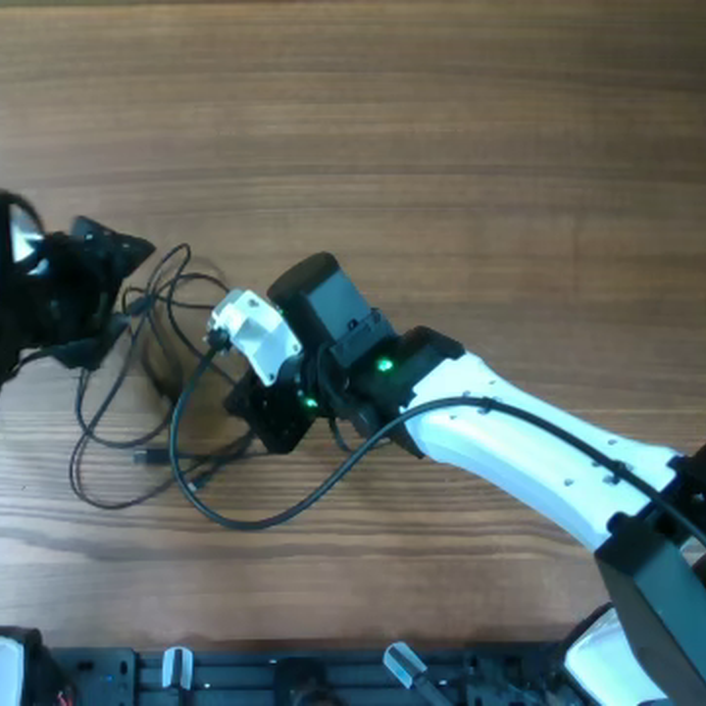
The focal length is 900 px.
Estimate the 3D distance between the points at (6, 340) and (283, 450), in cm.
25.4
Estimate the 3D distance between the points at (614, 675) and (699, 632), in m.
0.199
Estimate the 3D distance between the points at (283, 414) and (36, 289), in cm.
22.7
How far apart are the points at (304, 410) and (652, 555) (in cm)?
34.6
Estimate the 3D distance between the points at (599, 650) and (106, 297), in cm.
44.6
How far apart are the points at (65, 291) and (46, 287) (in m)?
0.017
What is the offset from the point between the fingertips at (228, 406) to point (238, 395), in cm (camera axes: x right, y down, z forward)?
1.0, -1.3, -4.9
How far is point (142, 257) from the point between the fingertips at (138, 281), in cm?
7.1
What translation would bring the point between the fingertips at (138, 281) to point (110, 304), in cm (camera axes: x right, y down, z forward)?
-1.2, 2.6, -8.2
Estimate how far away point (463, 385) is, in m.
0.571
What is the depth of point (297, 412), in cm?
74.2
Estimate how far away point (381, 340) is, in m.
0.663
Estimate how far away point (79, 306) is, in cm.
71.8
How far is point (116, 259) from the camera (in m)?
0.719
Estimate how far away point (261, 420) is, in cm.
73.8
